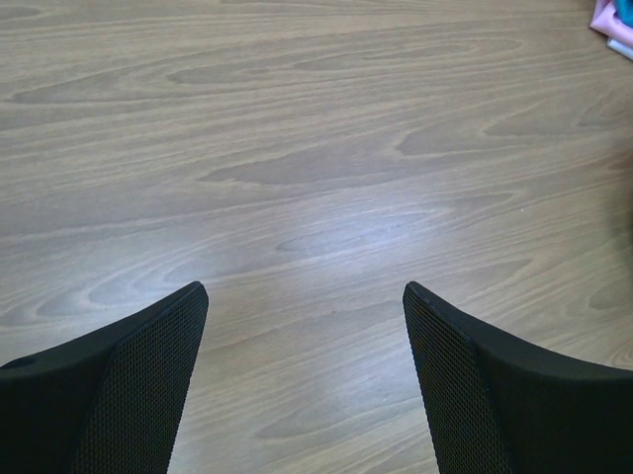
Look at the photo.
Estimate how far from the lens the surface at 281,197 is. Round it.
I'd estimate 35cm.
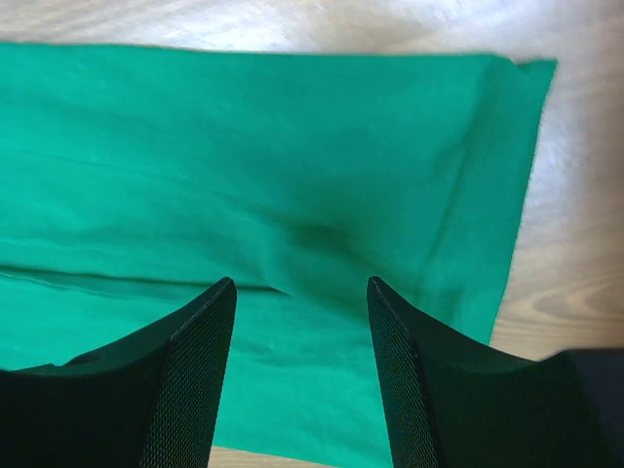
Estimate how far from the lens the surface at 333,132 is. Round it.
I'd estimate 16cm.
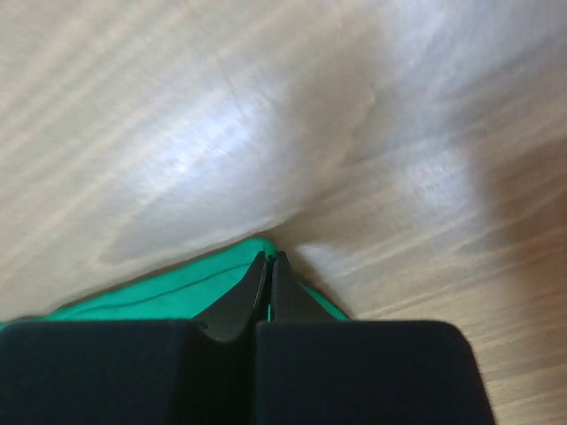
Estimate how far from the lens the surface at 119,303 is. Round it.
I'd estimate 18cm.
